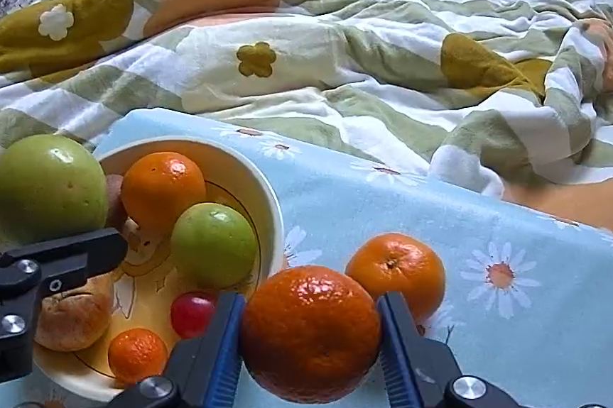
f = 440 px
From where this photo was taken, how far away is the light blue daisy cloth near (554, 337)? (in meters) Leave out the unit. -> 0.236
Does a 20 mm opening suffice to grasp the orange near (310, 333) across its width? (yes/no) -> no
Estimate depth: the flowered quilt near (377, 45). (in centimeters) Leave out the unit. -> 67.0
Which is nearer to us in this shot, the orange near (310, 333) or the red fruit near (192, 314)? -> orange
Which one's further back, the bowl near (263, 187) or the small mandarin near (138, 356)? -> bowl
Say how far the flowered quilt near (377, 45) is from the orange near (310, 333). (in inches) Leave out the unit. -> 25.3
